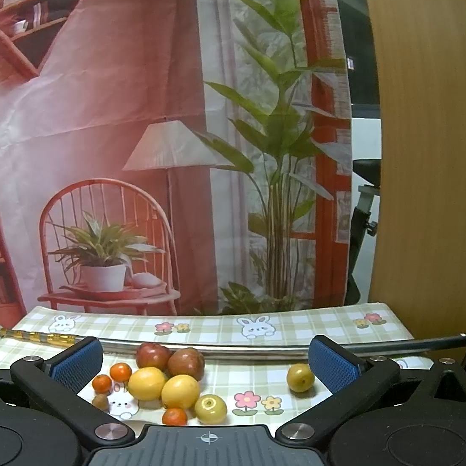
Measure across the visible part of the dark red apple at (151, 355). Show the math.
Actual size ≈ 5.7 cm
Opposite edges: (136, 354), (169, 358)
Size in pixels = sqrt((169 - 136)^2 + (358 - 354)^2) = 33 px
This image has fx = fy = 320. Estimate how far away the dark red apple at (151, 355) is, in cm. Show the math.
Depth = focal length * actual size / size in pixels = 320 * 5.7 / 33 = 55.3 cm
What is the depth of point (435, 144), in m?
0.482
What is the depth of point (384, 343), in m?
0.508
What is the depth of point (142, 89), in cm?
71.1
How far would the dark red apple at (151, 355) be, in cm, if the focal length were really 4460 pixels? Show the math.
Depth = focal length * actual size / size in pixels = 4460 * 5.7 / 33 = 770.4 cm
